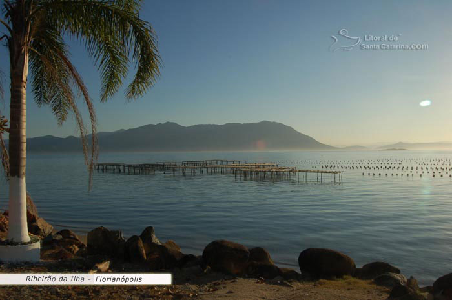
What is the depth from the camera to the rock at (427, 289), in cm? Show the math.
Opposite edges: (419, 288), (432, 288)
Physical span parallel to the image plane ≈ 28.7 cm
Apparent span = 432 - 419 = 13 px
Focal length ≈ 330 px
Distance = focal length · physical span / apparent span = 330 · 28.7 / 13 = 728.5 cm
